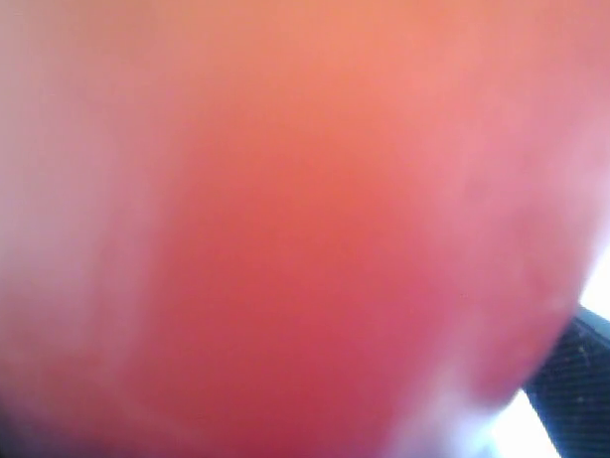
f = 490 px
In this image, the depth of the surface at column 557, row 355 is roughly 84 mm.
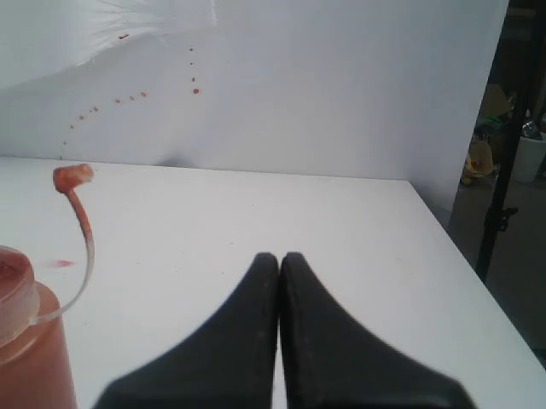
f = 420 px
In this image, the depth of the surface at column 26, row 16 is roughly 557 mm.
